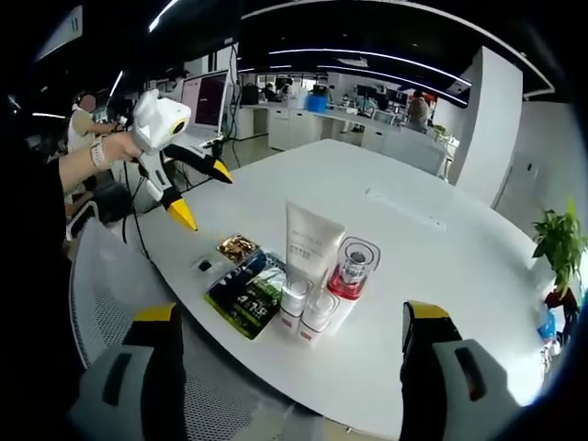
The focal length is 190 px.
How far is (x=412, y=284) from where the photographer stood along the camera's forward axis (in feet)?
1.045

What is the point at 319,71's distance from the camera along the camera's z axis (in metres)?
4.254

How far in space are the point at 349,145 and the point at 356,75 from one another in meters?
4.710

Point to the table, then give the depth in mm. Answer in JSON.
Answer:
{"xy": [432, 276], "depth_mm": 332}

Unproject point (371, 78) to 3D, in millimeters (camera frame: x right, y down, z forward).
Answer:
(2102, -3752, 3816)

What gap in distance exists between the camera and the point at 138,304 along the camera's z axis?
240 mm

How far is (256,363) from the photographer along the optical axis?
0.204 m

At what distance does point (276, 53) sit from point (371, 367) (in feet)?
21.333

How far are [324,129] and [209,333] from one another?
10.088 ft

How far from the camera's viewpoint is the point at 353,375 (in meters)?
0.192

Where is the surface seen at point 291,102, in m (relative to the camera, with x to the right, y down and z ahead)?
(-0.009, -1.811, 2.601)

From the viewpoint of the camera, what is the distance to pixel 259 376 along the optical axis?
19.0 cm

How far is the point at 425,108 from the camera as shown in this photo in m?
2.518

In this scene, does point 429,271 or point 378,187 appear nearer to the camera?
point 429,271

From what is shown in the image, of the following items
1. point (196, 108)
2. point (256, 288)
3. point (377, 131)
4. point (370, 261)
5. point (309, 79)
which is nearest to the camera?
point (370, 261)

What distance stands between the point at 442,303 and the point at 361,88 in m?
5.325

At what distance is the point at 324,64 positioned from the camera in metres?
4.067

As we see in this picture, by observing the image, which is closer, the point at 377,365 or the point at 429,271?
the point at 377,365
